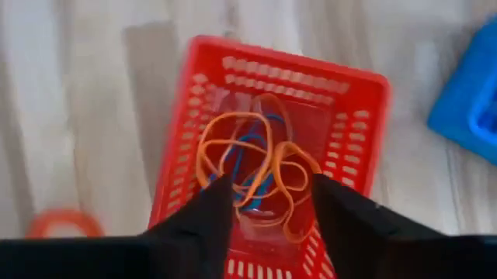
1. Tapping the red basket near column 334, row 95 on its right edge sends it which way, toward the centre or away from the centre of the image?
toward the centre
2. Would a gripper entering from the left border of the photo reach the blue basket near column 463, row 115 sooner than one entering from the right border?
no
